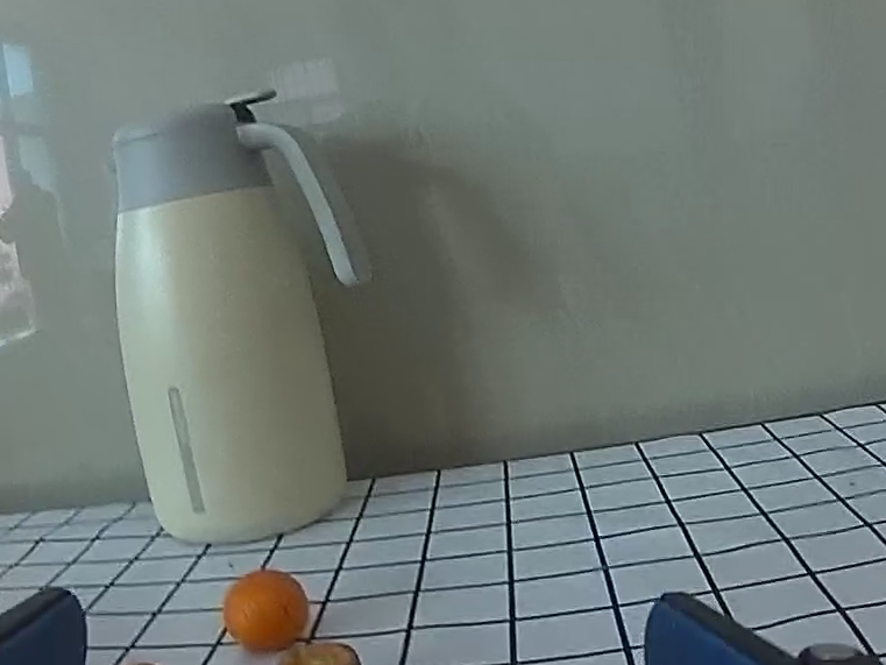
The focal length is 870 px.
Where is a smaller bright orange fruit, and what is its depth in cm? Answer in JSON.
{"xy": [262, 609], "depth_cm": 37.9}
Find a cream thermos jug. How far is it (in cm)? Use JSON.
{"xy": [217, 320], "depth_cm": 51.0}
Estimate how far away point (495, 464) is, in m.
0.602
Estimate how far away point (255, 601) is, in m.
0.380
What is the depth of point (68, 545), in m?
0.572
